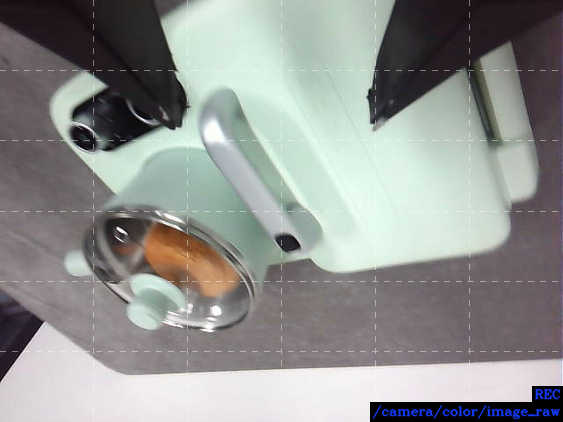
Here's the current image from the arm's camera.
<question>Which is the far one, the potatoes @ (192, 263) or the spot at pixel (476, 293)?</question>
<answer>the spot at pixel (476, 293)</answer>
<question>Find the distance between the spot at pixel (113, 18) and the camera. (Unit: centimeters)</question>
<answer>7.9 centimeters</answer>
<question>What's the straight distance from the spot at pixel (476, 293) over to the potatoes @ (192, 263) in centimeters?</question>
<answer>33.4 centimeters</answer>
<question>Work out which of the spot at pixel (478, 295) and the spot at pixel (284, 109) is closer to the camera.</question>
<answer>the spot at pixel (284, 109)</answer>
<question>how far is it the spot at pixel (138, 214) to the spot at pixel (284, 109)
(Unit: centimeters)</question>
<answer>12.9 centimeters</answer>
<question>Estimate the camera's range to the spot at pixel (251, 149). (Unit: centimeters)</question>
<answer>28.6 centimeters</answer>
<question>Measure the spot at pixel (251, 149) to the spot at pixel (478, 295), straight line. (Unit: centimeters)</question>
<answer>34.4 centimeters</answer>
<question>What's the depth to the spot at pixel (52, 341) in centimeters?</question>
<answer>129.2 centimeters</answer>
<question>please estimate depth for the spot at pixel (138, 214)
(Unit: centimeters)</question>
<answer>29.2 centimeters</answer>
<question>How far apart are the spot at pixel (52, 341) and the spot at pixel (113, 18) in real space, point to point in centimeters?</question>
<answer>146.6 centimeters</answer>
